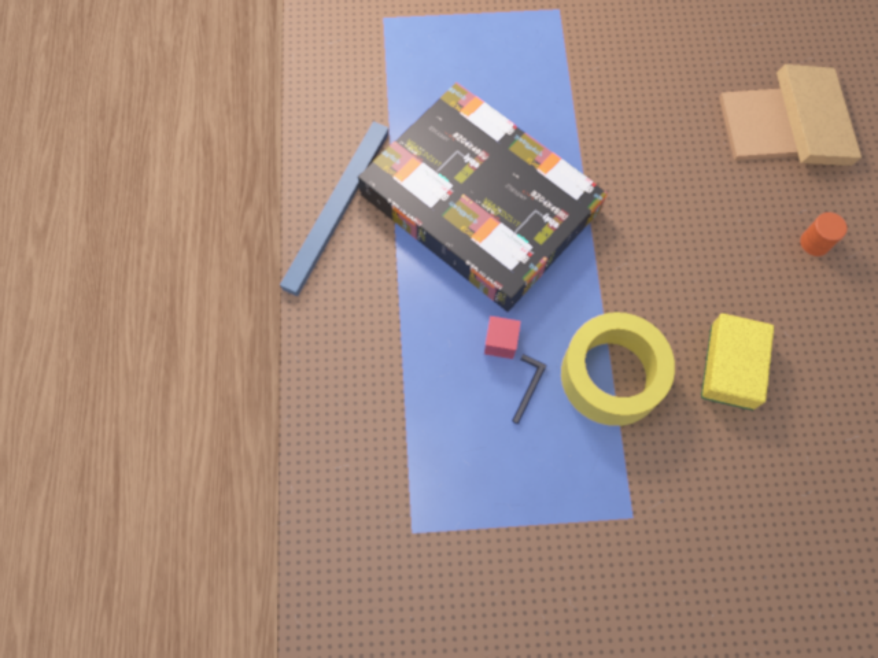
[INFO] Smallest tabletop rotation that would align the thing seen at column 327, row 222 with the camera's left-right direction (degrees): 65°
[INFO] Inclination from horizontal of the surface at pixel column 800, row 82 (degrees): 12°
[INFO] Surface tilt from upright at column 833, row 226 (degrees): 90°
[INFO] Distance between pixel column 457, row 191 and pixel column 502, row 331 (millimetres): 171 mm
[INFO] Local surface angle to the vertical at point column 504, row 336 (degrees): 90°
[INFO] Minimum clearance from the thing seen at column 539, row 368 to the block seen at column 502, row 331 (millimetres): 7 mm
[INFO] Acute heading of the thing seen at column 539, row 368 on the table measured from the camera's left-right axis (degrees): 63°
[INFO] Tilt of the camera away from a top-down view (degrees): 20°
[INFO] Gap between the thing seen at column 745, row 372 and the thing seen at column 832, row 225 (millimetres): 122 mm
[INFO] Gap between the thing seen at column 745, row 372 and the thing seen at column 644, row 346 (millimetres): 42 mm
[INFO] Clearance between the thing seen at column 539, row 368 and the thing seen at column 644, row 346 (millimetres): 16 mm
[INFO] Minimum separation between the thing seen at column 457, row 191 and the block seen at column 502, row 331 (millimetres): 20 mm
